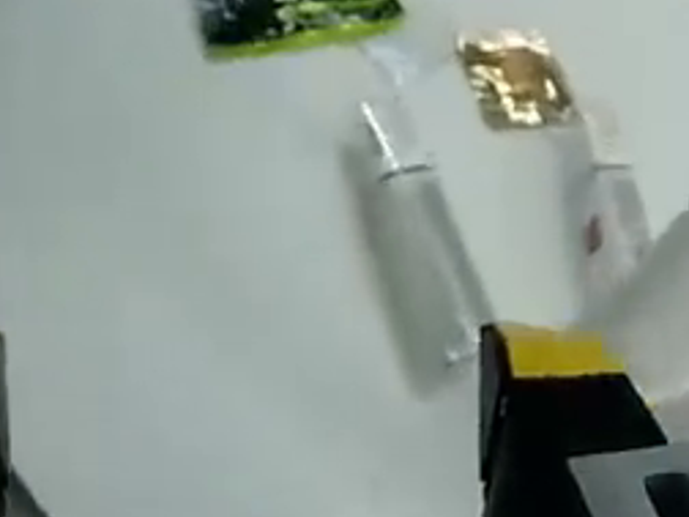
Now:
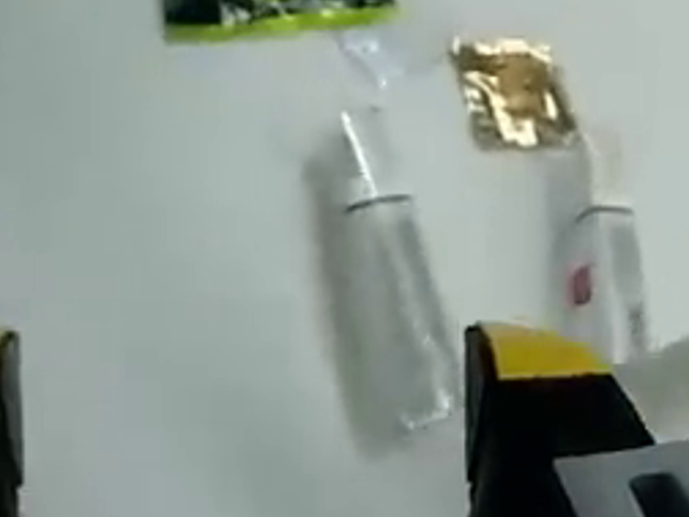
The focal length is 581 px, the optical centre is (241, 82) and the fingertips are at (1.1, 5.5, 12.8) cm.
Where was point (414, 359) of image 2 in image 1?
[447, 302]
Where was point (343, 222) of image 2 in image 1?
[377, 193]
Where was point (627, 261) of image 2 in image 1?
[631, 209]
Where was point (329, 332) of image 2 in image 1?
[372, 289]
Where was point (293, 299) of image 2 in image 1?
[339, 264]
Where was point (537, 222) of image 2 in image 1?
[547, 187]
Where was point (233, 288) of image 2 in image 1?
[285, 258]
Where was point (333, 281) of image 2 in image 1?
[372, 246]
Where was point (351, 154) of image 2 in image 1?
[375, 138]
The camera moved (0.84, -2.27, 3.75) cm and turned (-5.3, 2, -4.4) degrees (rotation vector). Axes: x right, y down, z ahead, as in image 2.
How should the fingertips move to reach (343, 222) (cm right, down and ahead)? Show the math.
Same point in image 1: (377, 193)
Lens distortion: small
Corrected for the turn = (377, 193) rotated by (5.3, -2, 4.4) degrees = (347, 147)
Disparity in y = 147 - 222 = -75 px
Pixels from centre = 147 - 82 = 65 px
Depth = (focal length * move down - pixels from centre * move ahead) / disparity = (581 * (-2.27) - 65 * 3.75) / (-75) = (-1318.87 - 243.75) / (-75) = -1562.62 / (-75) = 20.8 cm
Right of the camera: about 3.7 cm
Down from the camera: about 5.2 cm
Offset = (right, down, depth) - fingertips = (3.7, 5.2, 20.8) - (1.1, 5.5, 12.8) = (2.6, -0.3, 8.0) cm
Is that point where the fingertips would close? no
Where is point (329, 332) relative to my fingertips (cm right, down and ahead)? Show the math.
Same point in image 1: (372, 289)
Lens distortion: noticeable, but triangulation still works here
Corrected for the turn = (372, 289) rotated by (5.3, -2, 4.4) degrees = (334, 237)
Disparity in y = 237 - 332 = -95 px
Pixels from centre = 237 - 82 = 155 px
Depth = (focal length * move down - pixels from centre * move ahead) / disparity = (581 * (-2.27) - 155 * 3.75) / (-95) = (-1318.87 - 581.25) / (-95) = -1900.12 / (-95) = 20.0 cm
Right of the camera: about 3.3 cm
Down from the camera: about 9.3 cm
Offset = (right, down, depth) - fingertips = (3.3, 9.3, 20.0) - (1.1, 5.5, 12.8) = (2.2, 3.8, 7.2) cm
Is that point where the fingertips would close? no
